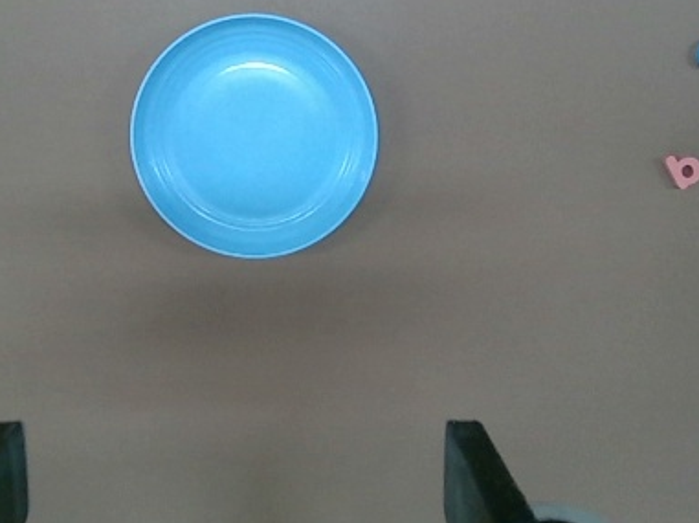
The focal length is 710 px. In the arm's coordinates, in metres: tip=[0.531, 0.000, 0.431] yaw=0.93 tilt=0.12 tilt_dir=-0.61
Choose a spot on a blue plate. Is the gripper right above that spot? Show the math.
Blue plate: pixel (254, 127)
Going straight down, the gripper lands at: (268, 134)
Offset right in the picture ≈ -0.011 m
Offset up in the picture ≈ 0.005 m
Picture right, in the arm's axes = (cos(yaw), sin(yaw)) = (cos(0.93), sin(0.93)) = (0.598, 0.802)
Picture up, in the arm's axes = (-sin(yaw), cos(yaw)) = (-0.802, 0.598)
Move = offset right × picture right + offset up × picture up = -0.011 × (0.598, 0.802) + 0.005 × (-0.802, 0.598) = (-0.011, -0.006) m
Goal = tip + move = (0.531, 0.000) + (-0.011, -0.006) = (0.520, -0.006) m
Length of the move = √((-0.011)² + (-0.006)²) = 0.013 m
Lined up (within 0.02 m)? 0.013 < 0.02, so yes
